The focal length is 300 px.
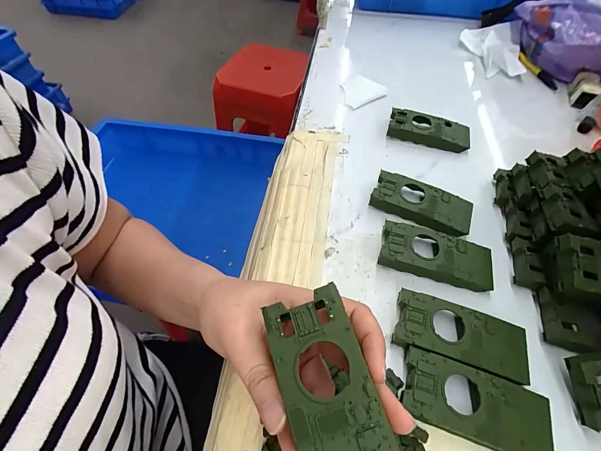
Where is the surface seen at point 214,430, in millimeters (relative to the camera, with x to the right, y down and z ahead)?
(-62, 149, 224)

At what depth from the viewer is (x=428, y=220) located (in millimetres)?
313

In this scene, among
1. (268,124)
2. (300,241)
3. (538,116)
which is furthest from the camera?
(268,124)

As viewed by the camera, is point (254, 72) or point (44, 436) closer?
point (44, 436)

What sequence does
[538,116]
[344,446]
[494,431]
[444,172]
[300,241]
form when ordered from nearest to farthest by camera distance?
[344,446] < [494,431] < [300,241] < [444,172] < [538,116]

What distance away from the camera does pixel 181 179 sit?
0.671m

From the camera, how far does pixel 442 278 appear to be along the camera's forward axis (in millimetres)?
280

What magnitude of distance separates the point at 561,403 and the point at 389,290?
0.147 metres

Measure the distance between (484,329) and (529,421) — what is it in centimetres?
6.4

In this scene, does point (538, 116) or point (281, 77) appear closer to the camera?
point (538, 116)

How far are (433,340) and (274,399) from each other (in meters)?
0.144

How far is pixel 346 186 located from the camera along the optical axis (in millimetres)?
358

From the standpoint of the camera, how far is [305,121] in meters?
0.427

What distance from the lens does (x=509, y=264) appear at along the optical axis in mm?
299

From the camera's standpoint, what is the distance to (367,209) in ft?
1.101

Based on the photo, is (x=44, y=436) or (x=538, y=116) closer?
(x=44, y=436)

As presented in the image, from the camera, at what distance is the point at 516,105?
535 mm

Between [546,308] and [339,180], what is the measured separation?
23.3cm

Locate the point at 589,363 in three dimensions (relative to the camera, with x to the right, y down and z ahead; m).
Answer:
(0.209, 0.100, 0.216)

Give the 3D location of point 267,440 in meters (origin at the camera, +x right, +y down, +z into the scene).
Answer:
(-0.023, 0.150, 0.215)

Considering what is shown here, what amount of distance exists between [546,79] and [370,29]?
0.340m

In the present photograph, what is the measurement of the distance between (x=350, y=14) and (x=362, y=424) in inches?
28.55

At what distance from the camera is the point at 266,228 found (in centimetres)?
32.0
